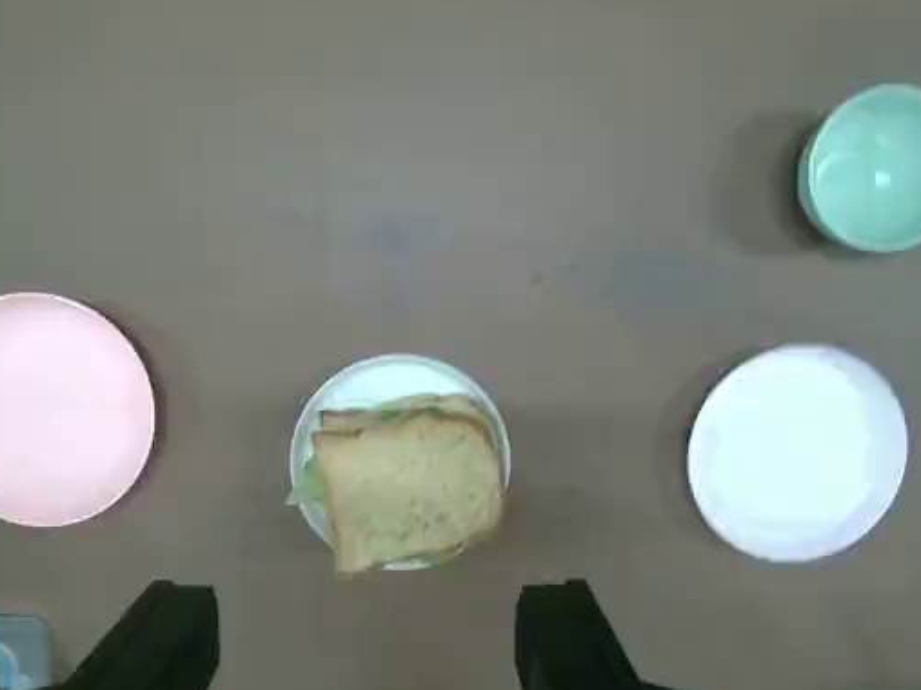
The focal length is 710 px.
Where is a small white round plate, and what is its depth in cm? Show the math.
Location: (800, 434)
Edges: (689, 453), (907, 453)
Size in pixels = 907 - 689 = 218 px
Real size: about 18.2 cm
Distance = focal length * real size / size in pixels = 710 * 18.2 / 218 = 59.3 cm
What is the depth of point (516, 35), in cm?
56.8
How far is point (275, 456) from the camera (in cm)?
61.2
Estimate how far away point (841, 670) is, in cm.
62.9
